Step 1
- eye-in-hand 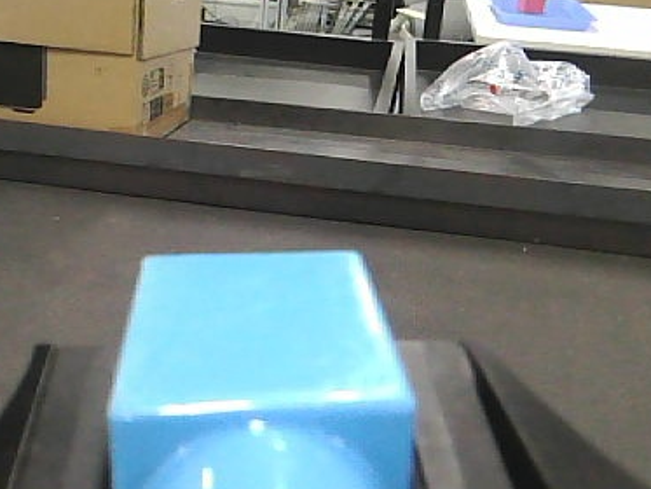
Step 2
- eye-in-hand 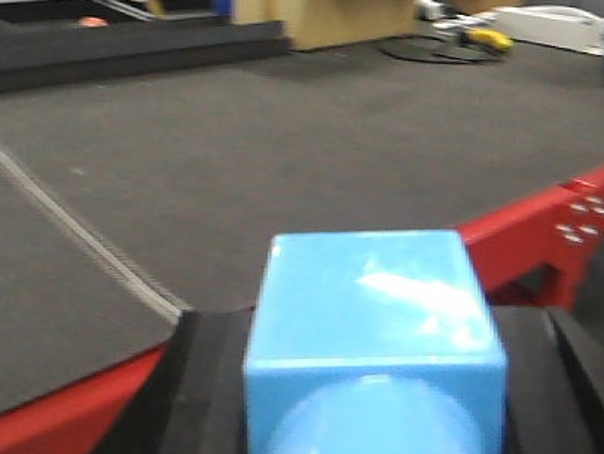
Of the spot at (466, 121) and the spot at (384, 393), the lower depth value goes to the spot at (384, 393).
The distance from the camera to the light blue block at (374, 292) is 103 millimetres.
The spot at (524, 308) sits 119 millimetres from the camera.
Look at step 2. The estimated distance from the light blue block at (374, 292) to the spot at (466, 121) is 1350 millimetres.
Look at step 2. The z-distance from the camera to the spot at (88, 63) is 1285 millimetres.
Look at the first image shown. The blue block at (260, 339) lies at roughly 96 millimetres from the camera.
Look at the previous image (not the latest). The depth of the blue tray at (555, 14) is 2089 millimetres.
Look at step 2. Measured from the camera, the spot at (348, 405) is 87 millimetres away.
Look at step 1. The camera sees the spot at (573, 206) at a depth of 899 millimetres.
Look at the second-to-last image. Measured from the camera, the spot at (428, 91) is 1572 millimetres away.
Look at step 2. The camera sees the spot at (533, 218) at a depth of 996 millimetres.
